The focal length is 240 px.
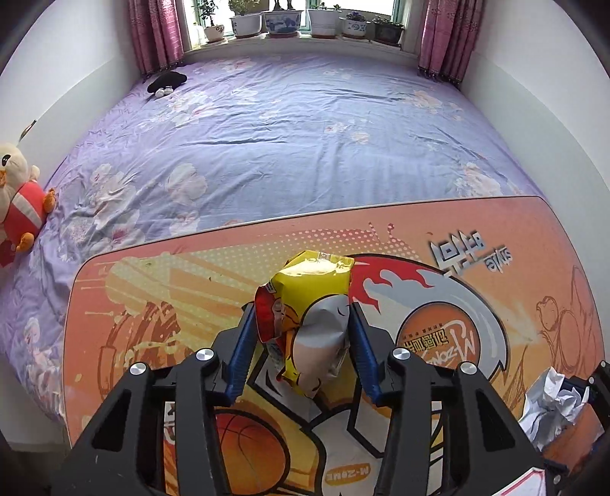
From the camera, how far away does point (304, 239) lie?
6.04 inches

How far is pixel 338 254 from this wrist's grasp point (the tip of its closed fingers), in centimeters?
4.3

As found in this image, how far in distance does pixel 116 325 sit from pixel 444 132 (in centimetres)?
102.6

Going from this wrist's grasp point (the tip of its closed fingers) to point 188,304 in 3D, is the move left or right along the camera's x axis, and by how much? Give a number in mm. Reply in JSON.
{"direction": "left", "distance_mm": 71}

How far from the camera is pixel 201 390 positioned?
57 millimetres

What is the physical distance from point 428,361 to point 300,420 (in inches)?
3.03

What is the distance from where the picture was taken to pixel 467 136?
695 millimetres

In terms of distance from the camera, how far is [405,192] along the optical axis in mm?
528

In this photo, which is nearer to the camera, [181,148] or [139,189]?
[139,189]

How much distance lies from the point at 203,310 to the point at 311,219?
93 mm

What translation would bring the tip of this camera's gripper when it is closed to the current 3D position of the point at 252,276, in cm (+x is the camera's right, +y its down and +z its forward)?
(-3.1, -2.0, 0.9)

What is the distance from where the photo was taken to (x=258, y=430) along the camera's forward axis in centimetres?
9.2

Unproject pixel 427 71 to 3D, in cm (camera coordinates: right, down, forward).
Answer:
(72.5, -105.3, 92.0)

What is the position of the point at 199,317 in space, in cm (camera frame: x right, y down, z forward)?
(-6.1, 3.9, 12.4)

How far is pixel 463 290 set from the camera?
131 mm

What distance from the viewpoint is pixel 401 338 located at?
11.8 centimetres

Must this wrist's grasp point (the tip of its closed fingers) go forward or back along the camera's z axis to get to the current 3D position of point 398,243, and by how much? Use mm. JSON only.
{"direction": "forward", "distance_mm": 21}

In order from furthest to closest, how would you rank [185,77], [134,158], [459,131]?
[185,77] → [459,131] → [134,158]

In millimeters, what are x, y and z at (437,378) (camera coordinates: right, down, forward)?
(48, 45, 65)

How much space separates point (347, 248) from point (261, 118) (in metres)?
0.708

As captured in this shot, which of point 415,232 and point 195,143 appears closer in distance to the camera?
point 415,232

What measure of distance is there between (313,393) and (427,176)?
2.105ft

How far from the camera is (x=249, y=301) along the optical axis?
131 millimetres

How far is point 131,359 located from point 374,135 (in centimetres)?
76.6

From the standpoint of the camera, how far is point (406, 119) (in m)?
0.725

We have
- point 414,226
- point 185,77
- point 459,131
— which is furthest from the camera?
point 185,77
